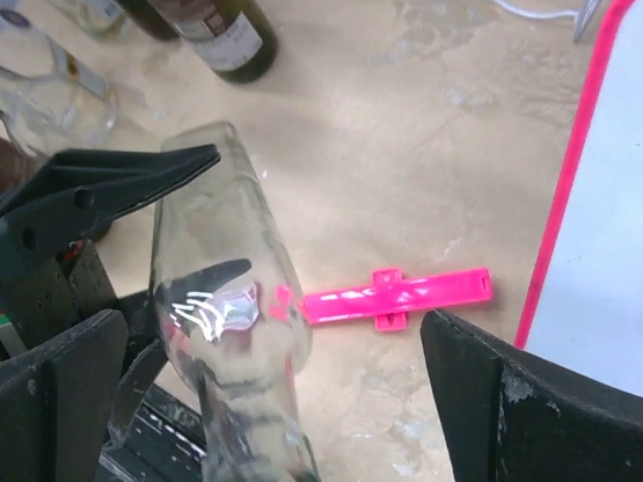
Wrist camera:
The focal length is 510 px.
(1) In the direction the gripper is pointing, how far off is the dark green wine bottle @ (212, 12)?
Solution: 34.0 cm
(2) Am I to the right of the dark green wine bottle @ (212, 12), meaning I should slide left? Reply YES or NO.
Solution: YES
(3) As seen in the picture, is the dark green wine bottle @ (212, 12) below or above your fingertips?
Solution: above
